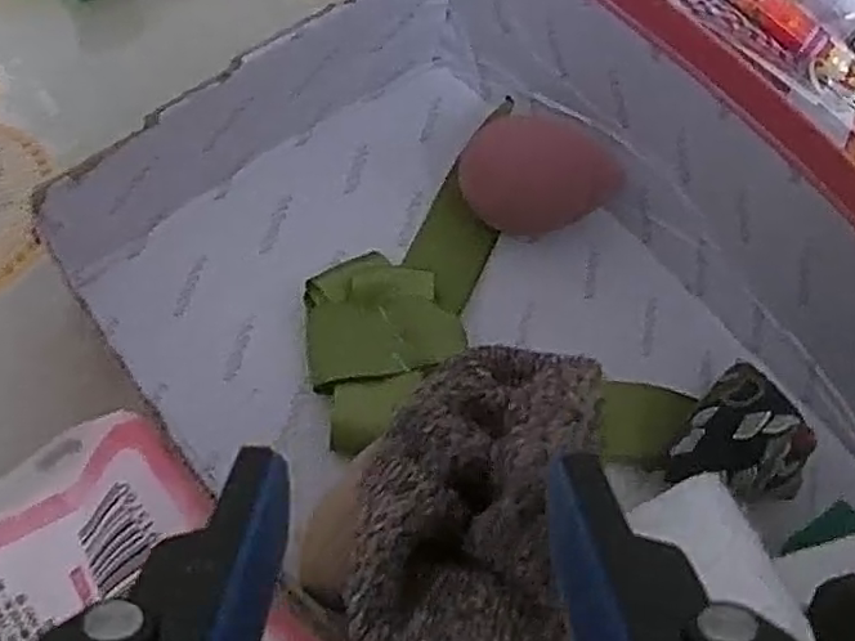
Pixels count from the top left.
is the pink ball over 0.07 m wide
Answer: no
